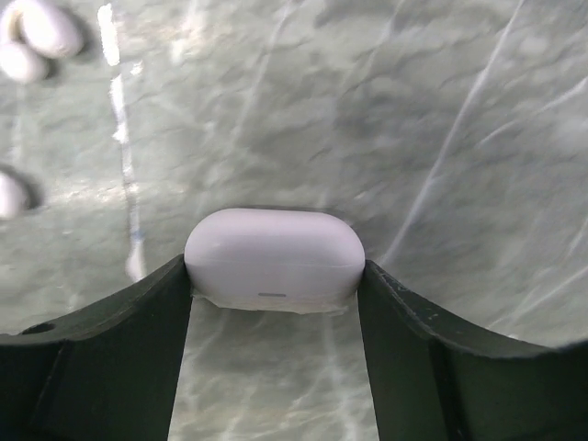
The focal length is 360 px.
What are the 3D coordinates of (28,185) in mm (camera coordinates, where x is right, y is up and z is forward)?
(-103, 15, 139)

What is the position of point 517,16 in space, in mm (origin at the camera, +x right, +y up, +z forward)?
(81, 74, 128)

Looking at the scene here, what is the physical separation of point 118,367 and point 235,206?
0.078 meters

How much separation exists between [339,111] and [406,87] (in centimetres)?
2.7

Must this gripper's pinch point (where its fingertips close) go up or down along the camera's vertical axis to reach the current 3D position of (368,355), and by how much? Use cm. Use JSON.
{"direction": "down", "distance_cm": 2.8}

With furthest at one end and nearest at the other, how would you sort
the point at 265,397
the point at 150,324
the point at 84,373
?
the point at 265,397, the point at 150,324, the point at 84,373

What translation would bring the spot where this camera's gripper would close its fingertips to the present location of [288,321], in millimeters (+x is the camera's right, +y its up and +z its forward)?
(4, -27, 16)

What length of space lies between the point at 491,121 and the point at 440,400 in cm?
11.6

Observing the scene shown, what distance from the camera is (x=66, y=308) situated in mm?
157

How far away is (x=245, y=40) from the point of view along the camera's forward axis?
4.97 inches

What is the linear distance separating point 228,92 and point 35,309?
4.99 inches

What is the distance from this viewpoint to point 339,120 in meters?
0.137

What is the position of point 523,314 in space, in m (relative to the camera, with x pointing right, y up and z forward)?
(0.110, -0.044, 0.171)

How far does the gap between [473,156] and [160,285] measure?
0.127m

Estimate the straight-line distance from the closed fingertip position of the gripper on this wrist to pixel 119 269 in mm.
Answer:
68

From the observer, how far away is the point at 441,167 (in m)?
0.145

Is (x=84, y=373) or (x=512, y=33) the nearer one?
(x=84, y=373)

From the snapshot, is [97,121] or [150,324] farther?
[97,121]

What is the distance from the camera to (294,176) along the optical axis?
0.143m

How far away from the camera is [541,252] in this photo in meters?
0.160

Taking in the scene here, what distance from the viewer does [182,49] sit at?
0.126 metres

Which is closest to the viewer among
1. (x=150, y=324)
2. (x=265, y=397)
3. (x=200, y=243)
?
(x=150, y=324)

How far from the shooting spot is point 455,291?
16.4 centimetres

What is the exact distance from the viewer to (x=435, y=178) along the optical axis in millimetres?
146

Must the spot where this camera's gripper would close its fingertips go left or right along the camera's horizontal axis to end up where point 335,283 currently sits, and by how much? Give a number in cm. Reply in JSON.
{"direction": "right", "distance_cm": 2.1}

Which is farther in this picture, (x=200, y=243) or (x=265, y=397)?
(x=265, y=397)

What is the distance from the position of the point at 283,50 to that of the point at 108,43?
0.200 feet
